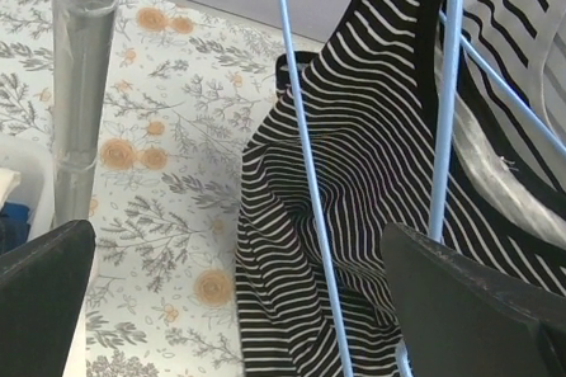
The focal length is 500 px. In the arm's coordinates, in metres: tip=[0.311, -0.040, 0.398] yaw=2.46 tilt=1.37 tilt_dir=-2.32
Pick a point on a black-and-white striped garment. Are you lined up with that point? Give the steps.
Black-and-white striped garment: pixel (368, 86)
Where the gripper would land if lowered straight down: (117, 369)
Error right in the image ≈ 0.123 m
Error up in the image ≈ 0.159 m
Image right, in the arm's axes = (cos(yaw), sin(yaw)) = (cos(2.46), sin(2.46)) = (-0.777, 0.630)
Image up, in the arm's axes = (-sin(yaw), cos(yaw)) = (-0.630, -0.777)
Move = error right × image right + error up × image up = 0.123 × (-0.777, 0.630) + 0.159 × (-0.630, -0.777) = (-0.196, -0.046) m
Goal = tip + move = (0.311, -0.040) + (-0.196, -0.046) = (0.115, -0.086) m
Length of the move = √((-0.196)² + (-0.046)²) = 0.201 m
Lined up (within 0.02 m)? 0.201 ≥ 0.02, so no
